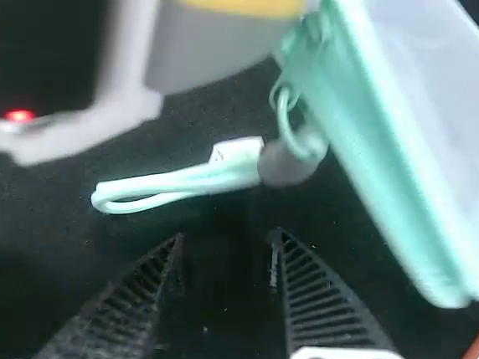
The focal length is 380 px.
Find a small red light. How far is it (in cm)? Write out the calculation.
Position in the image: (19, 116)
Edges: (5, 115), (33, 115)
Size in the image = 33 - 5 = 28 px
True size ≈ 1.4 cm
Depth = focal length × true size / size in the image = 380 × 1.4 / 28 = 19.0 cm
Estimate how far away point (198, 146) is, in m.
0.215
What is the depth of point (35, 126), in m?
0.205
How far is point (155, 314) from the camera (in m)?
0.094
